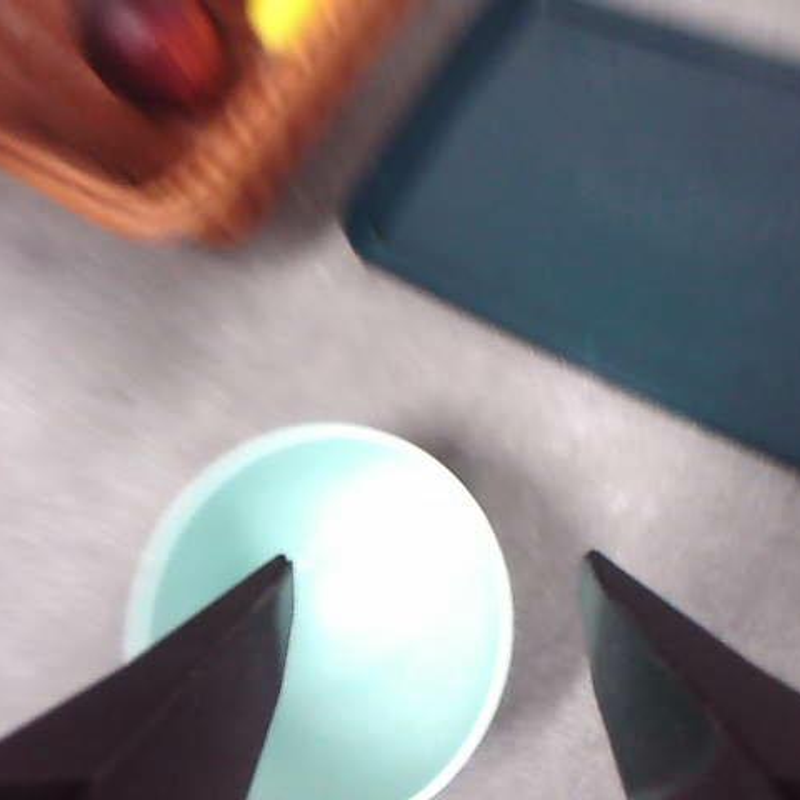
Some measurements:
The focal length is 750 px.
Fingers up or down in cam image for the dark tray located at (709, 220)	up
the dark tray located at (709, 220) lateral offset from the gripper axis	109mm right
the teal bowl located at (397, 665) vertical misalignment, end effector frame	111mm down
forward reach from the gripper tips to the teal bowl located at (397, 665)	108mm
lateral correction for the teal bowl located at (397, 665)	left
